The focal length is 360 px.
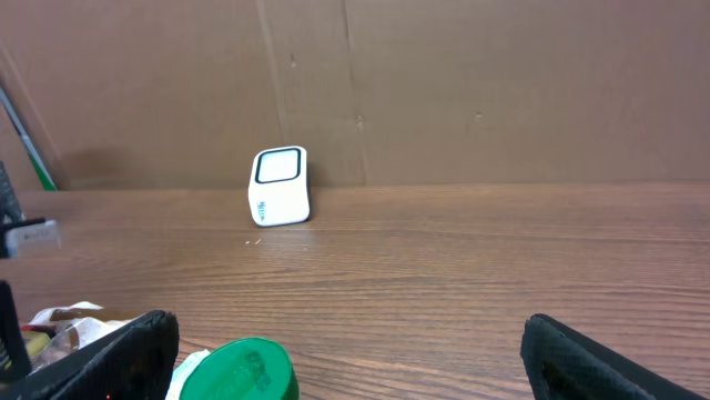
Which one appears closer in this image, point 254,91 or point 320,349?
point 320,349

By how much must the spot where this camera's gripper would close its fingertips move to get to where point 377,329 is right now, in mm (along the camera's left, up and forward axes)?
(-25, -89, 246)

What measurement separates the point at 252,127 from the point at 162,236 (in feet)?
0.807

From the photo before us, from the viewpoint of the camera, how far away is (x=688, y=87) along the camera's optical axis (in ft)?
1.538

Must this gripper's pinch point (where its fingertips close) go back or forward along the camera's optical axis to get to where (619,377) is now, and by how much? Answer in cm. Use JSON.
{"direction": "back", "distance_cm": 3.3}

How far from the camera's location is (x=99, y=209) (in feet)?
2.365

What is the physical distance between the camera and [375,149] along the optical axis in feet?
2.041

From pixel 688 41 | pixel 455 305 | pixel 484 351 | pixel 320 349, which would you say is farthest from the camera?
pixel 688 41

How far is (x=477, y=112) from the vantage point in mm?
553

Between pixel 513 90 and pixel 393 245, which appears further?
pixel 513 90

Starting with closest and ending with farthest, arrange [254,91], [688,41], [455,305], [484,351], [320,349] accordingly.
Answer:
1. [484,351]
2. [320,349]
3. [455,305]
4. [688,41]
5. [254,91]

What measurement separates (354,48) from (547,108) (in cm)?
30.2

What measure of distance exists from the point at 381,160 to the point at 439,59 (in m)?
0.188

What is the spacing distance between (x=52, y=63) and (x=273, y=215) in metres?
0.640

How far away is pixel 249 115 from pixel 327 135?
0.511 feet

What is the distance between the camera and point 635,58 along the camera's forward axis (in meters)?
0.470

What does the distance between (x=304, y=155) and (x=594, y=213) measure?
423 millimetres

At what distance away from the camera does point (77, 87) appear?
0.765 meters

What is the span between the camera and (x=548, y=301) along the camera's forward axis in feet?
1.127

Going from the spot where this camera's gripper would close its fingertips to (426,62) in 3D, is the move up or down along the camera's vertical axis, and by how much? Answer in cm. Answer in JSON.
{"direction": "up", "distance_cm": 23.9}

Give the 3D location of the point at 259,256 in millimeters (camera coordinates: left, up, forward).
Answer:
(125, -77, 485)

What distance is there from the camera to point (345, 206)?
0.591 m

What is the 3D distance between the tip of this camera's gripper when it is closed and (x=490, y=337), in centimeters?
26.6

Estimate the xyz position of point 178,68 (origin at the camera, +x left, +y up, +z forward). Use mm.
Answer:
(323, 242, 664)

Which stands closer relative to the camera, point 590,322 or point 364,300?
point 590,322

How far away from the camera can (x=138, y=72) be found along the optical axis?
0.697m

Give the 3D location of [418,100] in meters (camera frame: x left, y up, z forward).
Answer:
(-0.105, 0.154, 0.567)
